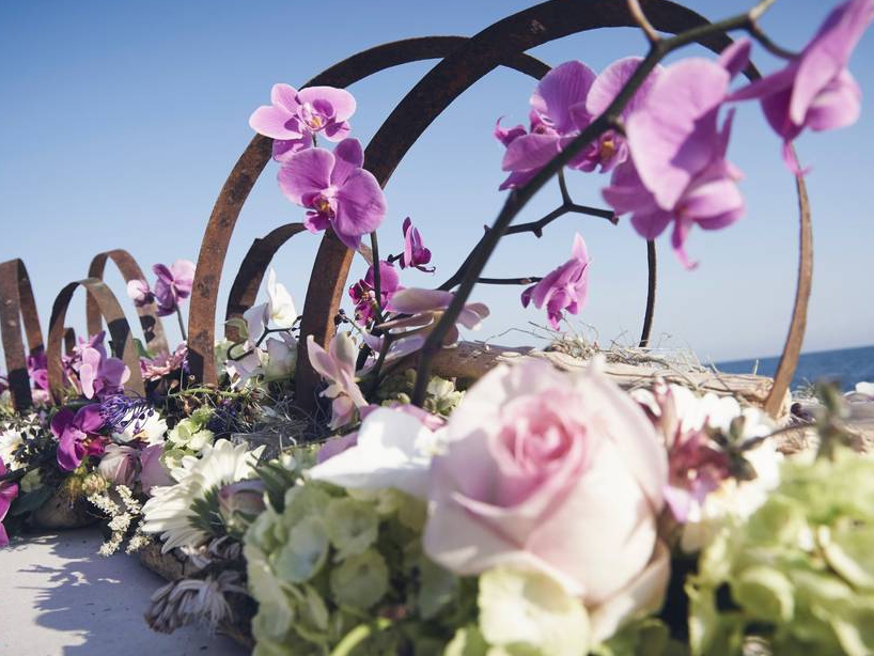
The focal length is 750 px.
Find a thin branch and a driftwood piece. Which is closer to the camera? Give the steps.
Thin branch: pixel (556, 168), depth ≈ 28.2 cm
Driftwood piece: pixel (624, 374), depth ≈ 48.0 cm
Comparison: 28.2 < 48.0
Answer: thin branch
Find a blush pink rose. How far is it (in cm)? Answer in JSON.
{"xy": [552, 489], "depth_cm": 22.9}
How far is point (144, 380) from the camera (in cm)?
77.2
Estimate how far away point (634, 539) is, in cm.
24.0
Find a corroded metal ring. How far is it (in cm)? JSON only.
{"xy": [12, 328], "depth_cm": 91.6}
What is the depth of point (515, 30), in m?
0.43
